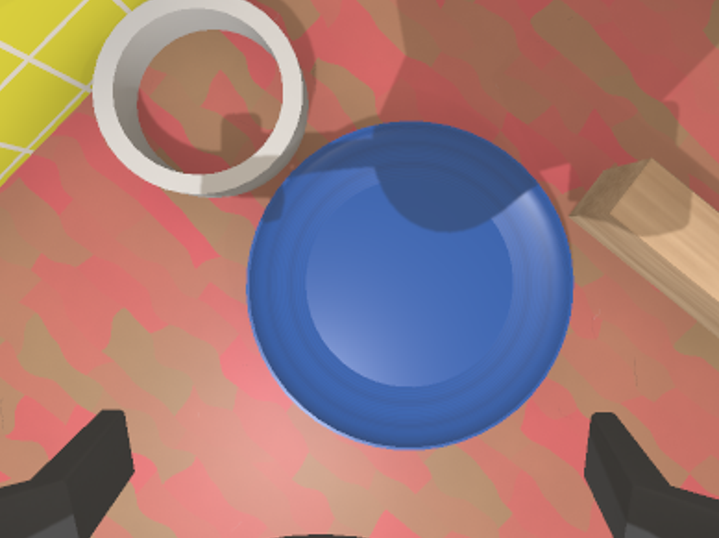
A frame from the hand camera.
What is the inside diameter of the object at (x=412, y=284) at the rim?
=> 6.1 in.
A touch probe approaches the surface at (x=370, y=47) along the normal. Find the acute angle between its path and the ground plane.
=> 90°.
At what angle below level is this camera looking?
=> 86°.
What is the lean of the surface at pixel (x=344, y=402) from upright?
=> 71°.
